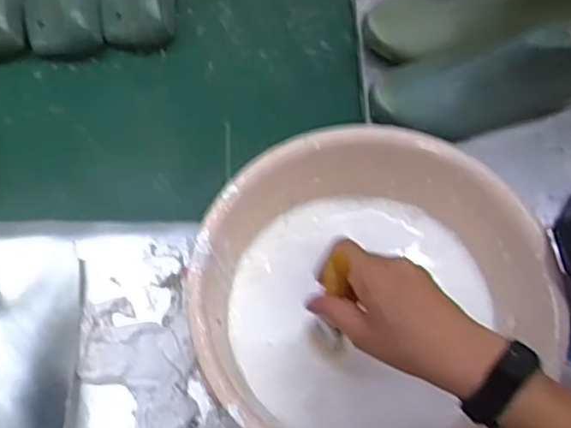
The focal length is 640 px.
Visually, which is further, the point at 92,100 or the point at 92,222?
the point at 92,100

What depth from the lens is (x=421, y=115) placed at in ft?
2.301

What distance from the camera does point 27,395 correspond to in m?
0.601

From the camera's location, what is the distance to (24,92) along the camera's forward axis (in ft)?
2.603

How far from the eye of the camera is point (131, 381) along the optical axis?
610 millimetres

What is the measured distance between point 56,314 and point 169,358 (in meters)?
0.123

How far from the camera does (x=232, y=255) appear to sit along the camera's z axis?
0.615m

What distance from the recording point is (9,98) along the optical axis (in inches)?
31.05

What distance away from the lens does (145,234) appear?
2.251ft

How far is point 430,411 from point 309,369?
113 mm

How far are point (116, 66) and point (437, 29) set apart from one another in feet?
1.270

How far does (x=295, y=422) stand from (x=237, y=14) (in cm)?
53.0

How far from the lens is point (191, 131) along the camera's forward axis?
77.4 centimetres

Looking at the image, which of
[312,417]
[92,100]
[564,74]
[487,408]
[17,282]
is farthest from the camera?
[92,100]

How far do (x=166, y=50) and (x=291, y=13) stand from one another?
0.555 ft

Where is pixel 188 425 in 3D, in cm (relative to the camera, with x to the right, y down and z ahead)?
(-9.4, 20.4, 60.3)

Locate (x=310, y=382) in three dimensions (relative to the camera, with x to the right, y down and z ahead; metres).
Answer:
(0.023, 0.157, 0.593)

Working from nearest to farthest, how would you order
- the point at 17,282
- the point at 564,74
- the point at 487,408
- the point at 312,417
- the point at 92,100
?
the point at 487,408 → the point at 312,417 → the point at 17,282 → the point at 564,74 → the point at 92,100

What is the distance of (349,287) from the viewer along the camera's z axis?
483 millimetres

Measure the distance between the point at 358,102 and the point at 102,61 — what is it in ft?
1.070

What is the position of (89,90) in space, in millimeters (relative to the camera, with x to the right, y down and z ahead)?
(-246, -154, 800)

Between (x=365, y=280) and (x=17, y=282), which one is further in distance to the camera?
(x=17, y=282)

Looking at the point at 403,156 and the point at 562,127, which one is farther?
the point at 562,127
